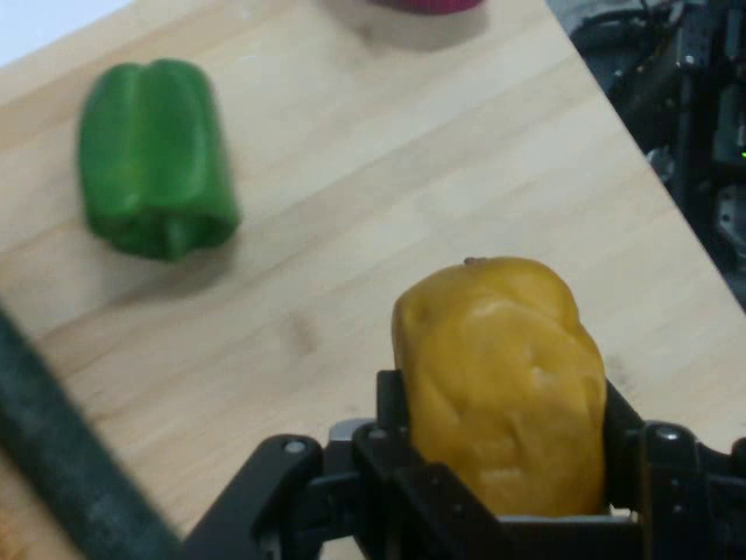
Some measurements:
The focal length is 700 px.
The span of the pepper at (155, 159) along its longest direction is 0.091 meters.
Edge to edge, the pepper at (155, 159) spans 0.064 meters.
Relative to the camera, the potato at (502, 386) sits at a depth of 0.147 meters.
